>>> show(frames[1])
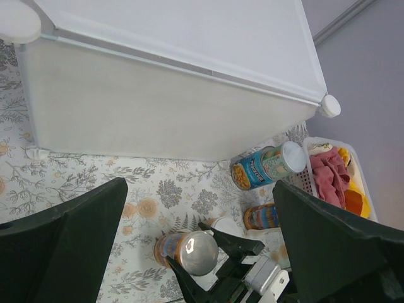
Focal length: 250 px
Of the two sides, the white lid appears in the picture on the right.
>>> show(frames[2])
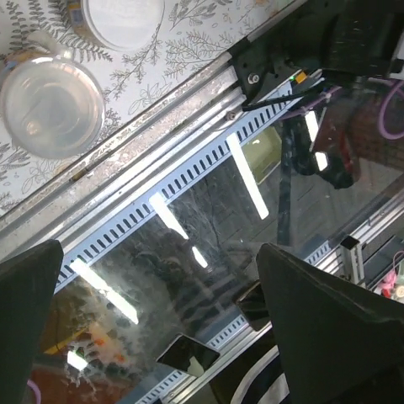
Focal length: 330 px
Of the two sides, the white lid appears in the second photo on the left.
